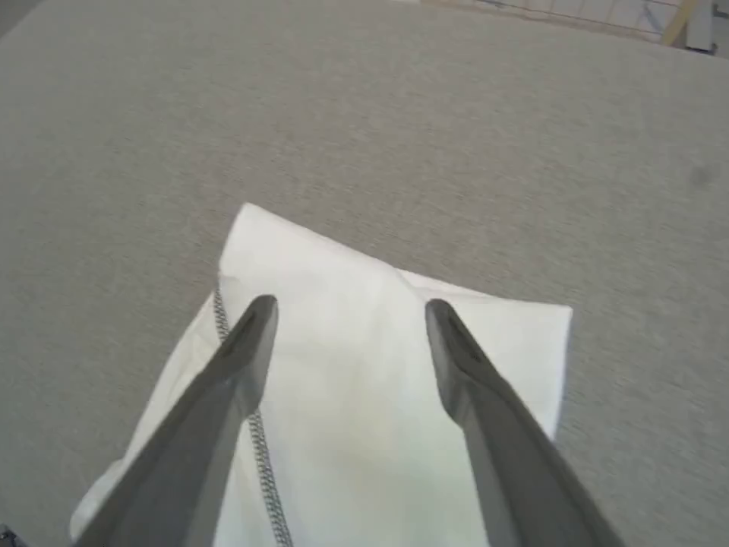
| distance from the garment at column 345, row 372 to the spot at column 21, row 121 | 38.9 centimetres |
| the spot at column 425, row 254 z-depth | 21.6 centimetres |
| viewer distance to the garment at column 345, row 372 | 15.9 centimetres |
